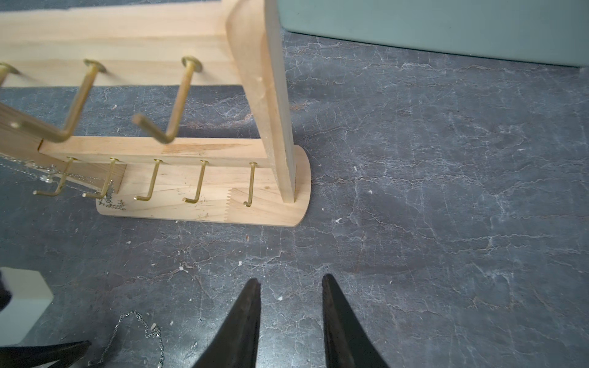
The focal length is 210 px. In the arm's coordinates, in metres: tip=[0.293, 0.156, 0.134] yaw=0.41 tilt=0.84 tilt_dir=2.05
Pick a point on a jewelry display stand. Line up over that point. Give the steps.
Jewelry display stand: pixel (271, 207)
Where the gripper would land: (301, 279)
Gap right in the image ≈ -0.032 m
Gap up in the image ≈ 0.069 m
Image right, in the arm's axes = (cos(yaw), sin(yaw)) = (cos(0.41), sin(0.41)) = (0.917, 0.399)
Image up, in the arm's axes = (-sin(yaw), cos(yaw)) = (-0.399, 0.917)
Move = gap right × image right + gap up × image up = -0.032 × (0.917, 0.399) + 0.069 × (-0.399, 0.917) = (-0.057, 0.051) m
New position = tip + move = (0.293, 0.156) + (-0.057, 0.051) = (0.236, 0.207) m
Distance to move = √((-0.057)² + 0.051²) = 0.076 m
Lined up already (within 0.02 m)? 0.076 ≥ 0.02, so no
